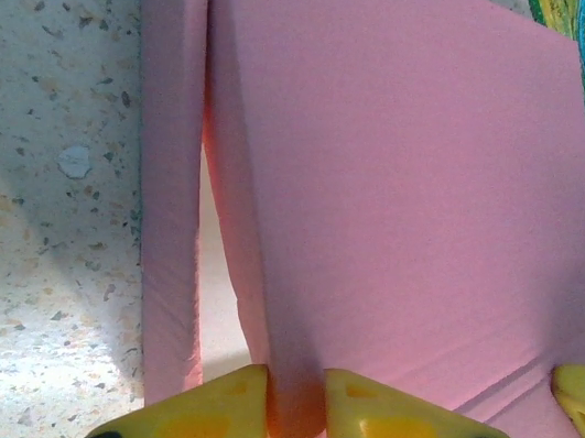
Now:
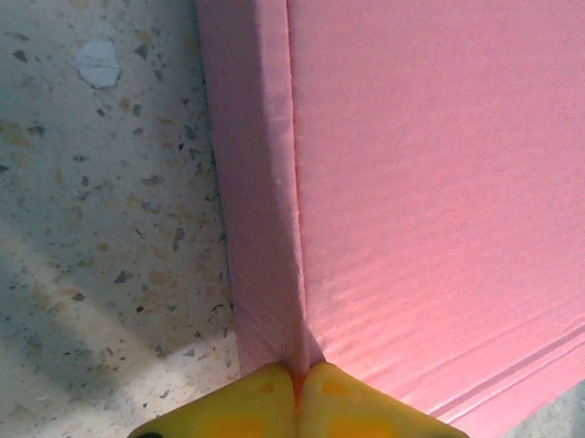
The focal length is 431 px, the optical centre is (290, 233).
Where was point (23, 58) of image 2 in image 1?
[22, 153]
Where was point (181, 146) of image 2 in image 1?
[125, 224]
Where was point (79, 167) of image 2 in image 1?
[44, 230]
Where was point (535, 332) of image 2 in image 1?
hidden
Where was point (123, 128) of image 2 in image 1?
[84, 206]
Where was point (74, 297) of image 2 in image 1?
[16, 326]
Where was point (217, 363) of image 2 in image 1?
[122, 397]
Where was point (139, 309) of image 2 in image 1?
[66, 343]
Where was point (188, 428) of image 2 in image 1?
on the gripper
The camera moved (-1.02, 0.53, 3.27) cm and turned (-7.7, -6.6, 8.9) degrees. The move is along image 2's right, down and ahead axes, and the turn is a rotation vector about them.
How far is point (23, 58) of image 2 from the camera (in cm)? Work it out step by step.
Same point in image 1: (22, 153)
Lens distortion: small
With the camera's turn undone = (22, 153) rotated by (7.7, 6.6, -8.9) degrees = (67, 136)
Parallax in y = 136 - 58 = 78 px
Pixels from centre = 136 - 233 = -97 px
Depth = (focal length * move down - pixels from centre * move ahead) / parallax = (431 * 0.53 - (-97) * 3.27) / 78 = (228.43 - (-317.19)) / 78 = 545.62 / 78 = 7.0 cm
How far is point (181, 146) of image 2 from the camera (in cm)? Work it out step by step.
Same point in image 1: (125, 224)
Lens distortion: small
With the camera's turn undone = (125, 224) rotated by (7.7, 6.6, -8.9) degrees = (175, 188)
Parallax in y = 188 - 146 = 42 px
Pixels from centre = 188 - 233 = -45 px
Depth = (focal length * move down - pixels from centre * move ahead) / parallax = (431 * 0.53 - (-45) * 3.27) / 42 = (228.43 - (-147.15)) / 42 = 375.58 / 42 = 8.9 cm
